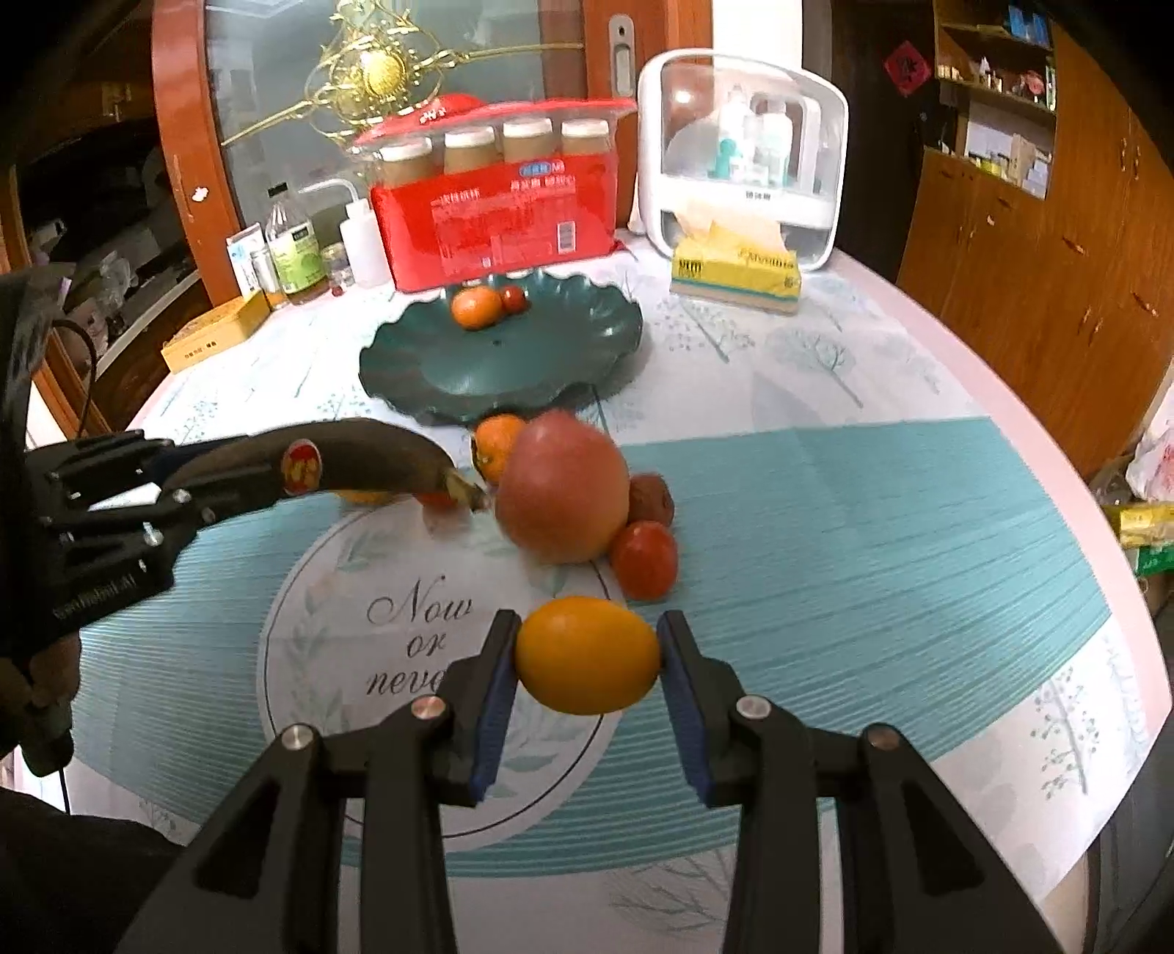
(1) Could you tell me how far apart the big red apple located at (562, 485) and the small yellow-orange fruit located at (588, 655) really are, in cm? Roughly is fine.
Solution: 10
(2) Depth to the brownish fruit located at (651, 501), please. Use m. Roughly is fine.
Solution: 0.22
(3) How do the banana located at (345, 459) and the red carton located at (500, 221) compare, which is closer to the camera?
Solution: banana
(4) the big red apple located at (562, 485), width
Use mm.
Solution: 61
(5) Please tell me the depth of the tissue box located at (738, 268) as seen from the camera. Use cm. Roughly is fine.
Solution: 39
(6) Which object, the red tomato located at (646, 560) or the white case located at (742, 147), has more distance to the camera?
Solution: white case
